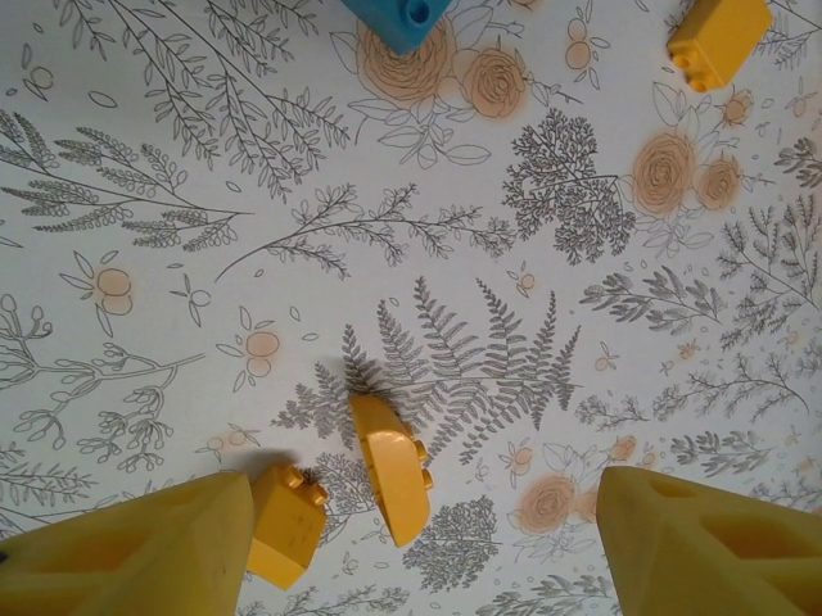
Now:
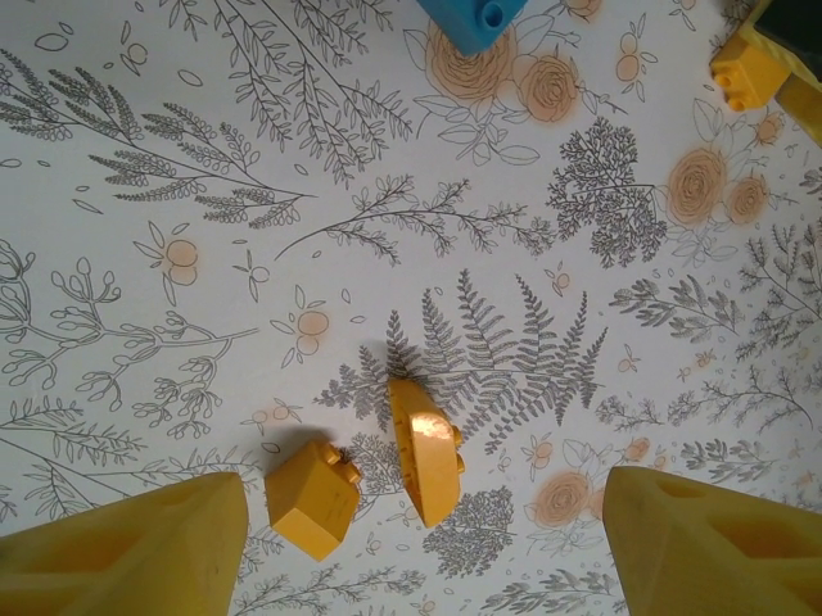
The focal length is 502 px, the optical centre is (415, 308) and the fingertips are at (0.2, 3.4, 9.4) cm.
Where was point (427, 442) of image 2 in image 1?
[388, 460]
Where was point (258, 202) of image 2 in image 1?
[191, 223]
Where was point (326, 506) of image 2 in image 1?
[289, 531]
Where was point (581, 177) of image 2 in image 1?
[537, 173]
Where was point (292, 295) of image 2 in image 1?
[236, 317]
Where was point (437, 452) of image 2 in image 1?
[400, 469]
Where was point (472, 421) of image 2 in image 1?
[442, 432]
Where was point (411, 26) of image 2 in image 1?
[338, 28]
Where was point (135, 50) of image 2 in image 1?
[39, 74]
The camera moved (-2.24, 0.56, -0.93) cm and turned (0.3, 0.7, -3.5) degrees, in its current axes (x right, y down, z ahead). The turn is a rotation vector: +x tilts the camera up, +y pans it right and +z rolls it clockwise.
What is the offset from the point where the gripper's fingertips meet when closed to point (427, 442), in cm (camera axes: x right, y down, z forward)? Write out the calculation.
In image 1: (388, 460)
Lens distortion: small
Corrected for the turn = (388, 460) rotated by (-0.3, -0.7, 3.5) degrees = (372, 461)
Shift in x = 372 - 427 = -55 px
Pixels from centre = 372 - 415 = -43 px
Depth = (focal length * move right - pixels from centre * move ahead) / shift = (502 * (-2.24) - (-43) * (-0.93)) / (-55) = (-1124.48 - 39.99) / (-55) = -1164.47 / (-55) = 21.2 cm
Right of the camera = (x - centre x) * depth / focal length = (427 - 415) * 21.2 / 502 = 0.5 cm
Down from the camera = (y - centre y) * depth / focal length = (442 - 308) * 21.2 / 502 = 5.7 cm
Offset = (right, down, depth) - fingertips = (0.5, 5.7, 21.2) - (0.2, 3.4, 9.4) = (0.3, 2.3, 11.8) cm
Would the fingertips close on that exact spot? no
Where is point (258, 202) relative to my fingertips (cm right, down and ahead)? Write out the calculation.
In image 1: (191, 223)
Lens distortion: small
Corrected for the turn = (191, 223) rotated by (-0.3, -0.7, 3.5) degrees = (189, 211)
Shift in x = 189 - 258 = -69 px
Pixels from centre = 189 - 415 = -226 px
Depth = (focal length * move right - pixels from centre * move ahead) / shift = (502 * (-2.24) - (-226) * (-0.93)) / (-69) = (-1124.48 - 210.18) / (-69) = -1334.66 / (-69) = 19.3 cm
Right of the camera = (x - centre x) * depth / focal length = (258 - 415) * 19.3 / 502 = -6.0 cm
Down from the camera = (y - centre y) * depth / focal length = (202 - 308) * 19.3 / 502 = -4.1 cm
Offset = (right, down, depth) - fingertips = (-6.0, -4.1, 19.3) - (0.2, 3.4, 9.4) = (-6.2, -7.5, 9.9) cm
Would the fingertips close on that exact spot? no
